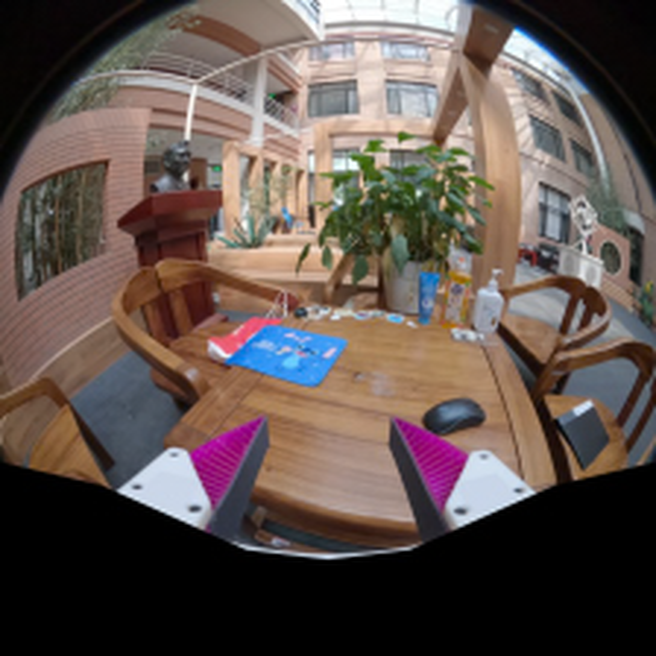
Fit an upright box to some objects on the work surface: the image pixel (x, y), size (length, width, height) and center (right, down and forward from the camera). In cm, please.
black computer mouse: [455, 414], [11.8, 5.0, 3.8], [22.2, 15.4, 38.9] cm

